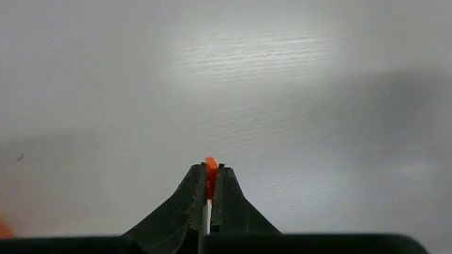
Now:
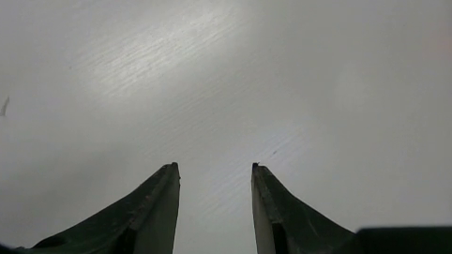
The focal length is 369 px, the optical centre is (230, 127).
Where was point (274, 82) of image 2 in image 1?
[375, 17]
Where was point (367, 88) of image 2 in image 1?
[444, 62]
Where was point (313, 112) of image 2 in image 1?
[396, 57]
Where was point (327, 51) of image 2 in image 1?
[423, 15]
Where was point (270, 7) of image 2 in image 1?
out of view
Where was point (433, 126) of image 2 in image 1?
out of view
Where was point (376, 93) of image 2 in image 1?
[451, 70]
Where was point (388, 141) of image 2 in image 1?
[447, 116]
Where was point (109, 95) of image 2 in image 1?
out of view
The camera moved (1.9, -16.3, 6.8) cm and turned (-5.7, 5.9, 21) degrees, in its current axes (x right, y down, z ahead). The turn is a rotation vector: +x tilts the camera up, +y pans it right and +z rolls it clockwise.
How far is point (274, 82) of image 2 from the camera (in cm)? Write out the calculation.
In image 1: (375, 17)
Lens distortion: small
With the camera's turn undone = (375, 17) rotated by (5.7, -5.9, -21) degrees = (283, -59)
Shift in y = -59 - 82 = -141 px
Pixels from centre = -59 - 127 = -186 px
Depth = (focal length · move down - pixels from centre · move ahead) / shift = (369 · (-16.3) - (-186) · 6.8) / (-141) = (-6014.7 - (-1264.8)) / (-141) = -4749.9 / (-141) = 33.7 cm
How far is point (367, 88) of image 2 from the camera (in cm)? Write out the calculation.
In image 1: (444, 62)
Lens distortion: small
With the camera's turn undone = (444, 62) rotated by (5.7, -5.9, -21) degrees = (360, -37)
Shift in y = -37 - 88 = -125 px
Pixels from centre = -37 - 127 = -164 px
Depth = (focal length · move down - pixels from centre · move ahead) / shift = (369 · (-16.3) - (-164) · 6.8) / (-125) = (-6014.7 - (-1115.2)) / (-125) = -4899.5 / (-125) = 39.2 cm
